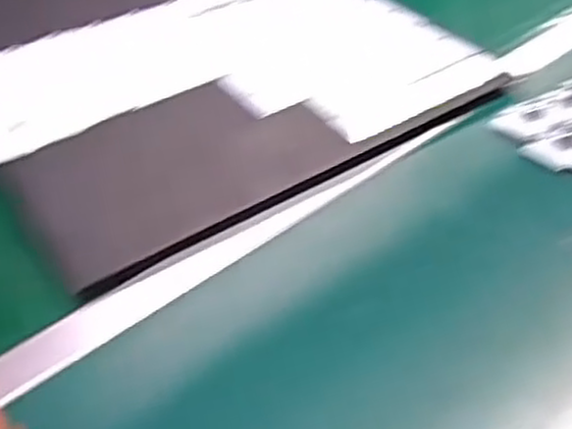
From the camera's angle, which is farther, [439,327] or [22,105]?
[22,105]

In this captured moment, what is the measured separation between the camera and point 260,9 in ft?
2.837

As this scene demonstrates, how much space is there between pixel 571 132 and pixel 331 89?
0.239m

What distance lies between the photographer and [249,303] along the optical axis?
0.596 m

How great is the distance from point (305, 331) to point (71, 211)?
22.0 cm

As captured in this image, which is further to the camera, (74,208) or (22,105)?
(22,105)

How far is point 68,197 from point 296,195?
0.193 m

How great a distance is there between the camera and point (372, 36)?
836mm

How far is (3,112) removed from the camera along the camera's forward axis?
0.745 m

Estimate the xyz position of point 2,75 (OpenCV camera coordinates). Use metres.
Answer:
(-0.282, -0.140, 0.769)

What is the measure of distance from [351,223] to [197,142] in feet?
0.552

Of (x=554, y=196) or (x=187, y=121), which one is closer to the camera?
(x=554, y=196)

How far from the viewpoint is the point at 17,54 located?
0.790 metres

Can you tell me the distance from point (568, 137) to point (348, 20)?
29.6cm

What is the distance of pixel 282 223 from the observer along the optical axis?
0.640m

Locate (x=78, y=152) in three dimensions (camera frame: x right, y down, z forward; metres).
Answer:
(-0.189, -0.058, 0.710)

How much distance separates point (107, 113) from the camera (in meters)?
0.755

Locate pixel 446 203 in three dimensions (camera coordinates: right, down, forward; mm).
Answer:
(142, -10, 666)

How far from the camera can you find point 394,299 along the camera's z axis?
2.000 feet

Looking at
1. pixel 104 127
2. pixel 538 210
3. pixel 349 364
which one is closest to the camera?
pixel 349 364

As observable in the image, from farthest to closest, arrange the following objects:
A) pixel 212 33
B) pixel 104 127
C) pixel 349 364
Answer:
pixel 212 33
pixel 104 127
pixel 349 364

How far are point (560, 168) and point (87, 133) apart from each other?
0.441m

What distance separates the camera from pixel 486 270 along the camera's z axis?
0.617 meters
